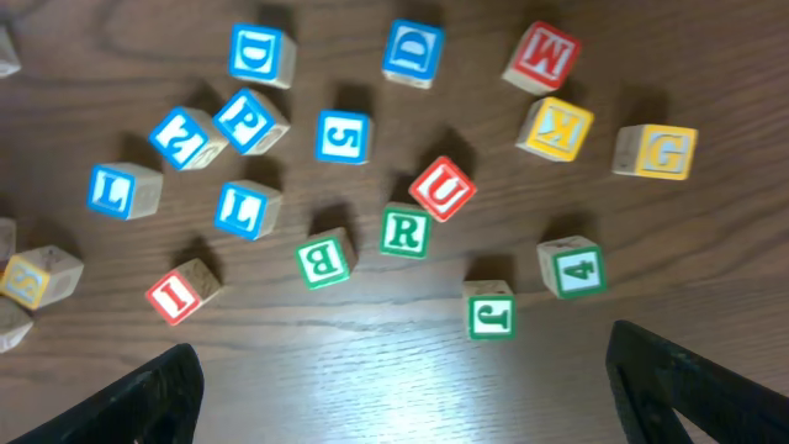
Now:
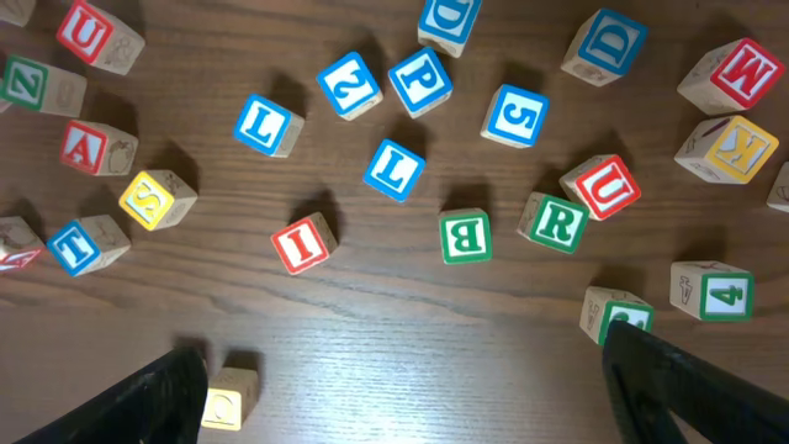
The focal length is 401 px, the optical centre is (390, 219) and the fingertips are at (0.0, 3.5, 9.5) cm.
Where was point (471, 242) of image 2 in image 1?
[327, 265]
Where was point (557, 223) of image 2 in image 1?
[403, 232]
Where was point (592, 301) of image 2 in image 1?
[463, 297]
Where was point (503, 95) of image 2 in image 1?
[323, 121]
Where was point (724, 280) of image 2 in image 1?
[573, 257]
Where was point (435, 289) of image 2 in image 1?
[321, 310]
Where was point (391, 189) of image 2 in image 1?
[241, 229]
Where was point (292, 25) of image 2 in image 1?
[129, 88]
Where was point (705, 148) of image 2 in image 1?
[527, 134]
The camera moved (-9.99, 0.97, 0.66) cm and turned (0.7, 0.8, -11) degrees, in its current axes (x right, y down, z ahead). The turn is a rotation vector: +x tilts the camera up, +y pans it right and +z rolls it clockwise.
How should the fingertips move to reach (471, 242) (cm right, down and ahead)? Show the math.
Same point in image 1: (327, 265)
Lens distortion: small
Corrected for the turn = (327, 265) rotated by (-0.7, -0.8, 11) degrees = (313, 257)
Parallax in x = 313 − 471 = -158 px
Pixels from centre = 313 − 390 = -77 px
Depth = (focal length × move right − pixels from centre × move ahead) / parallax = (401 × (-9.99) − (-77) × 0.66) / (-158) = (-4005.99 − (-50.82)) / (-158) = -3955.17 / (-158) = 25.0 cm
Right of the camera = (x − centre x) × depth / focal length = (471 − 390) × 25.0 / 401 = 5.0 cm
Down from the camera = (y − centre y) × depth / focal length = (242 − 219) × 25.0 / 401 = 1.4 cm
From the fingertips = (right, down, depth) − fingertips = (5.0, 1.4, 25.0) − (0.0, 3.5, 9.5) = (5.0, -2.1, 15.5) cm
Between the fingers? no
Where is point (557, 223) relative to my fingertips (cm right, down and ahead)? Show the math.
Same point in image 1: (403, 232)
Lens distortion: small
Corrected for the turn = (403, 232) rotated by (-0.7, -0.8, 11) degrees = (394, 239)
Parallax in x = 394 − 557 = -163 px
Pixels from centre = 394 − 390 = 4 px
Depth = (focal length × move right − pixels from centre × move ahead) / parallax = (401 × (-9.99) − 4 × 0.66) / (-163) = (-4005.99 − 2.64) / (-163) = -4008.63 / (-163) = 24.6 cm
Right of the camera = (x − centre x) × depth / focal length = (557 − 390) × 24.6 / 401 = 10.2 cm
Down from the camera = (y − centre y) × depth / focal length = (223 − 219) × 24.6 / 401 = 0.2 cm
From the fingertips = (right, down, depth) − fingertips = (10.2, 0.2, 24.6) − (0.0, 3.5, 9.5) = (10.2, -3.3, 15.1) cm
Between the fingers? no
